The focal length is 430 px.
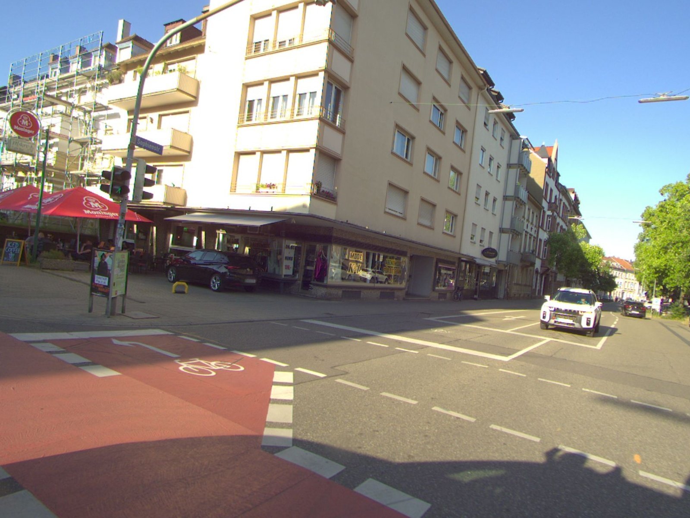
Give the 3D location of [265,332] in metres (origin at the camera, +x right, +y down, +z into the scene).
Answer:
(-1.67, 1.48, 9.04)

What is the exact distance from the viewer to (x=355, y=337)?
956 cm

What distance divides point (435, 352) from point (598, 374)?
130 inches

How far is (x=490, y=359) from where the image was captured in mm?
8361

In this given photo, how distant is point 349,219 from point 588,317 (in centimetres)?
983

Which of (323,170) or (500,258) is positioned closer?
(323,170)

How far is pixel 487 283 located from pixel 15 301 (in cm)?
3223

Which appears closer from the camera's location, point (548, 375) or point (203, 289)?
point (548, 375)

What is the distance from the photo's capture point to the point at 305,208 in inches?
626

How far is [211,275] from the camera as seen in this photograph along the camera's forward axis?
15635 millimetres

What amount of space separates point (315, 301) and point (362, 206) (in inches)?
186

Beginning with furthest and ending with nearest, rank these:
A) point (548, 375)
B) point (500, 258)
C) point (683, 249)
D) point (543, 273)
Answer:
point (543, 273)
point (683, 249)
point (500, 258)
point (548, 375)

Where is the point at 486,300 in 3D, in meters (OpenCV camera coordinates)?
(12.02, 3.39, 35.36)

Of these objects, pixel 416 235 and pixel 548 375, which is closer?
pixel 548 375

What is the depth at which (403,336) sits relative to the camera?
10531mm

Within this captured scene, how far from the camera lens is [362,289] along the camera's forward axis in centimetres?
1924

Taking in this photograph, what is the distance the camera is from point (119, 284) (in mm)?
8912

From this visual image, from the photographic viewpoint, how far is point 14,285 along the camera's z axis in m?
11.5

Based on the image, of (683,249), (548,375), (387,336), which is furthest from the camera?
(683,249)

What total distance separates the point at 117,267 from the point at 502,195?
3350 centimetres

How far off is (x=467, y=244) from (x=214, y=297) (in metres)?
20.8

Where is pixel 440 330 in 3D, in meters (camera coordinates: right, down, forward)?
(2.92, 2.07, 12.69)

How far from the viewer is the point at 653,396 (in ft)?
22.3
